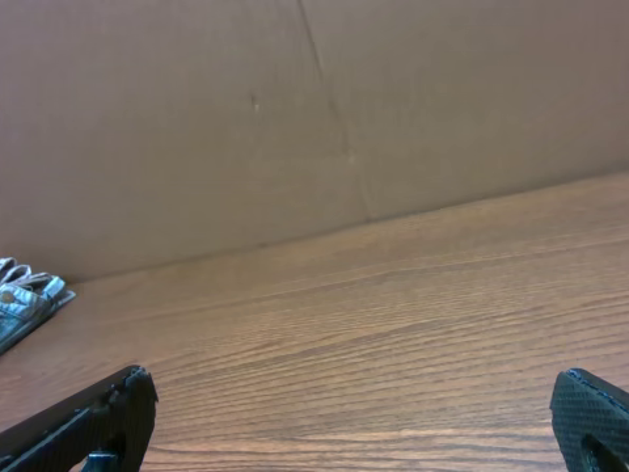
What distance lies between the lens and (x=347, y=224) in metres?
0.663

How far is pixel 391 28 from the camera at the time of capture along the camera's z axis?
0.503 metres

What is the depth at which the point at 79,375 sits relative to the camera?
0.537m

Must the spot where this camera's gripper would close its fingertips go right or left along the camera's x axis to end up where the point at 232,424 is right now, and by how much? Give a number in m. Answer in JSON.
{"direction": "left", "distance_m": 0.078}

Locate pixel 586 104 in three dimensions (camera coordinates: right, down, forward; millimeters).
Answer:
(343, -167, 504)

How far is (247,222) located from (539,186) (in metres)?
0.443

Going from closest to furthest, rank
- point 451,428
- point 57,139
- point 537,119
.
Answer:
1. point 451,428
2. point 537,119
3. point 57,139

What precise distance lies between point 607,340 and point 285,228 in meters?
0.478

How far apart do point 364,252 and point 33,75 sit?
52.5cm

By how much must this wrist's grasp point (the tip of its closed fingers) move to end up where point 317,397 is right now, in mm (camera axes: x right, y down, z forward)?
(-5, 103, 269)

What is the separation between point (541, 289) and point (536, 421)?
0.491 feet

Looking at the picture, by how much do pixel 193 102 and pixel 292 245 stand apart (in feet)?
0.824

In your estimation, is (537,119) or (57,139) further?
(57,139)

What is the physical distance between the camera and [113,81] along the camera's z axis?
607 millimetres

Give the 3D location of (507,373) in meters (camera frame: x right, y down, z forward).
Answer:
(0.149, 0.105, 0.314)

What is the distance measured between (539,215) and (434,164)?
0.156 meters

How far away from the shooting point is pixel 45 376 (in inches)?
22.17

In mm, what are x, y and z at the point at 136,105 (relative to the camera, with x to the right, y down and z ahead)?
(-248, -184, 620)

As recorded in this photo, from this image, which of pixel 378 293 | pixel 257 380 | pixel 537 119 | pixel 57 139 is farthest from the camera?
pixel 57 139

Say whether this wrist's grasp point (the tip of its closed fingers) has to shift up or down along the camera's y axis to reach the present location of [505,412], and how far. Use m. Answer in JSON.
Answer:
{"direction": "down", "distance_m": 0.089}

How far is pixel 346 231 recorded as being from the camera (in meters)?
0.653

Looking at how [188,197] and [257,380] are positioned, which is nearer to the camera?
[257,380]

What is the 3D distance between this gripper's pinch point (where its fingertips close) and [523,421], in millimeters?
241

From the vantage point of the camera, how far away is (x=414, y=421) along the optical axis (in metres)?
0.307

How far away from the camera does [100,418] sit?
0.079 meters

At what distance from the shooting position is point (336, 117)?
57.5cm
